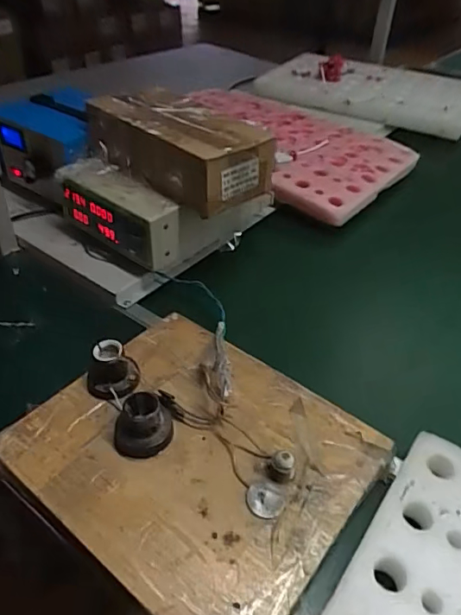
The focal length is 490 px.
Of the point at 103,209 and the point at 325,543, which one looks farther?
the point at 103,209

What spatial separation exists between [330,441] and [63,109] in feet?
2.220

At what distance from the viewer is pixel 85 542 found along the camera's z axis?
17.06 inches

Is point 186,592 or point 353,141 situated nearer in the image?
point 186,592

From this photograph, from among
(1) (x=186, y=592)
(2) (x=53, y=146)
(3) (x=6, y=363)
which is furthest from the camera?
(2) (x=53, y=146)

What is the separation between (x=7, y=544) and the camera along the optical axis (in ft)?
3.437

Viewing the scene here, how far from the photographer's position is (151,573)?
416 mm

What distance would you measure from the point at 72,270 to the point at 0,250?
140 mm

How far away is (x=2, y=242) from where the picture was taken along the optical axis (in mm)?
769

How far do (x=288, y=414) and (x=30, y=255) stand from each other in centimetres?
48.9

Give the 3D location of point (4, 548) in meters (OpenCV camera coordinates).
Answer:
(-0.485, 0.516, 1.043)

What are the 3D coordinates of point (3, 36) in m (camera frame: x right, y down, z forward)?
(-0.954, -1.135, 2.038)

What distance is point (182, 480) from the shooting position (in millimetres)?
481

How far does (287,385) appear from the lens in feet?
1.877

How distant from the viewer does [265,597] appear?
402 millimetres

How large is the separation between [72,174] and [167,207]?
0.557 ft

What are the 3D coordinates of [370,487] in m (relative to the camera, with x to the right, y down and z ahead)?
(0.137, 0.176, 0.476)

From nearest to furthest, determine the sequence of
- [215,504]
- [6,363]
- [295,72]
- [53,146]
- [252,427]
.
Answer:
[215,504]
[252,427]
[6,363]
[53,146]
[295,72]

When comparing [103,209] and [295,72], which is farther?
[295,72]

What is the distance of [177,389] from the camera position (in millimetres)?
570

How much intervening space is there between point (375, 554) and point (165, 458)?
215mm

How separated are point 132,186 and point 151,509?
17.53 inches

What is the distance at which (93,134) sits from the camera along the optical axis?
0.750 meters
